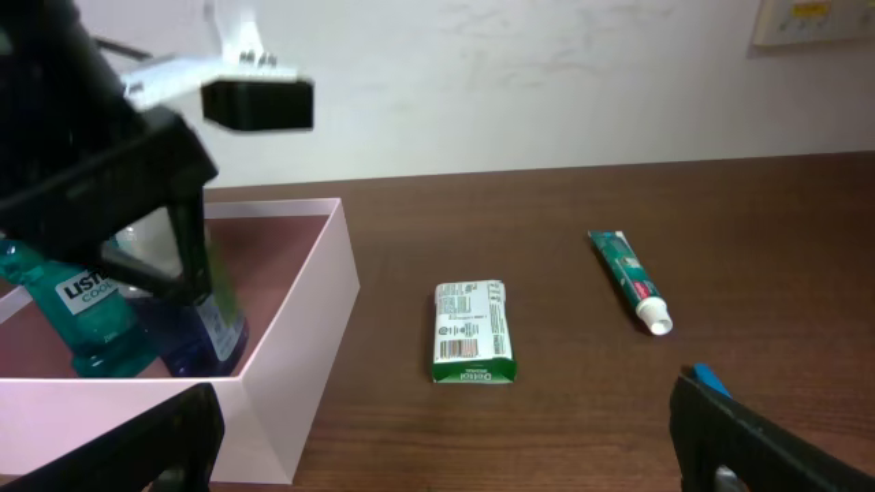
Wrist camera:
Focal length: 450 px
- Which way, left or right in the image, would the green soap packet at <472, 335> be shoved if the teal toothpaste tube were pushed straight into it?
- left
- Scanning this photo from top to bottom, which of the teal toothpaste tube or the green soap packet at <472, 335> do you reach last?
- the green soap packet
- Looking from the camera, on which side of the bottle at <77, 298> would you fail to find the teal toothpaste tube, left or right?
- left
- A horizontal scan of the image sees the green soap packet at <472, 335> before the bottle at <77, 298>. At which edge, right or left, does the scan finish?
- left
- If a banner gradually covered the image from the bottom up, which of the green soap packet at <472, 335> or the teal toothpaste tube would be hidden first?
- the green soap packet
